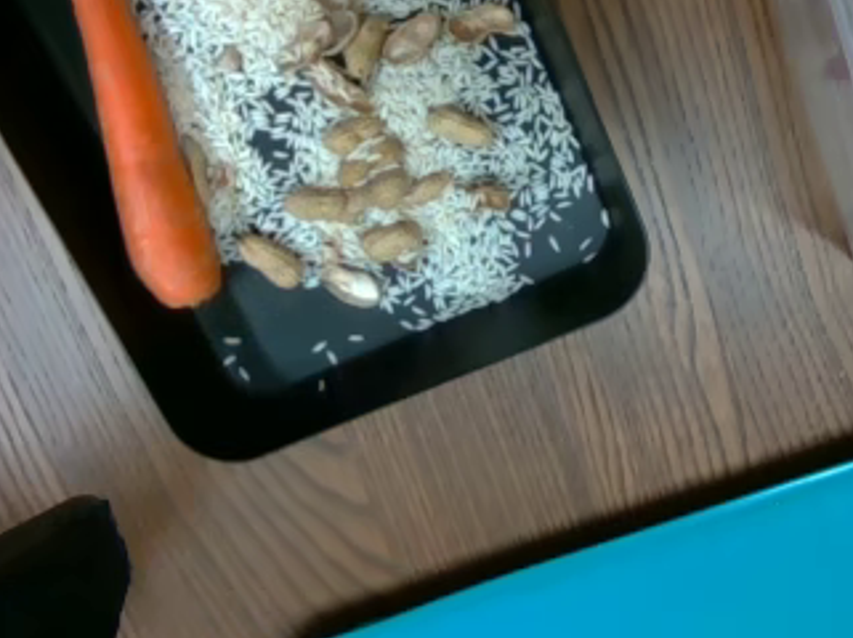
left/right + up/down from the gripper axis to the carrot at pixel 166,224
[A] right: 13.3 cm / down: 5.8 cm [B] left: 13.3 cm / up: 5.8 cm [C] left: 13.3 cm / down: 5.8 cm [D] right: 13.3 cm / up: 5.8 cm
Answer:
C
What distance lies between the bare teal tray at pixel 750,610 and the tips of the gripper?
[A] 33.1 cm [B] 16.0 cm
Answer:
A
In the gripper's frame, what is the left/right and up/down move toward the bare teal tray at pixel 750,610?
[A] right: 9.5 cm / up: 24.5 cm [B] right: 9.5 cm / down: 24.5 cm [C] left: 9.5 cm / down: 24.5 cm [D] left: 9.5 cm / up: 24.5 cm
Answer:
B
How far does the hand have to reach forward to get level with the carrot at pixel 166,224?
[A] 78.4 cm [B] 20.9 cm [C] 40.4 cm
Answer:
B
